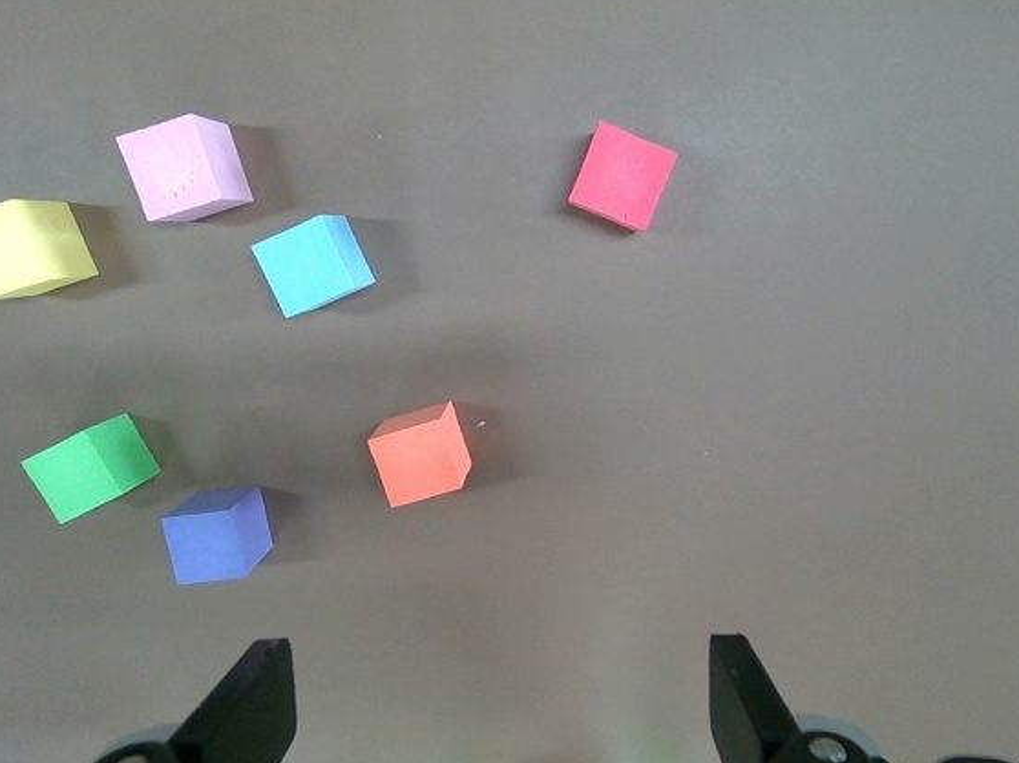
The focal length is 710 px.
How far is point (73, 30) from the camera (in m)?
0.55
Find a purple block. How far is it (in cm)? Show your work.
Pixel: (218, 533)
Edge pixels: (209, 492), (227, 580)
Apparent span = sqrt((227 - 209)^2 + (580 - 492)^2) = 90 px
True span: about 7.7 cm
Depth = focal length * true span / apparent span = 710 * 7.7 / 90 = 60.7 cm
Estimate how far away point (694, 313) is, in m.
0.59
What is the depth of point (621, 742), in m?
0.68
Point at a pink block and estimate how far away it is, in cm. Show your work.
Pixel: (185, 165)
Edge pixels: (135, 185), (235, 152)
Apparent span = sqrt((235 - 135)^2 + (185 - 152)^2) = 105 px
True span: about 7.6 cm
Depth = focal length * true span / apparent span = 710 * 7.6 / 105 = 51.4 cm
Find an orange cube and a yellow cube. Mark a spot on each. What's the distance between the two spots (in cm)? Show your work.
Orange cube: pixel (420, 451), depth: about 55.5 cm
Yellow cube: pixel (22, 247), depth: about 52.6 cm
Difference in the image plane: about 33.4 cm
Depth difference = 55.5 - 52.6 = 2.9 cm
Distance = sqrt(difference in the image plane^2 + depth difference^2) = sqrt(33.4^2 + 2.9^2) = 33.5 cm
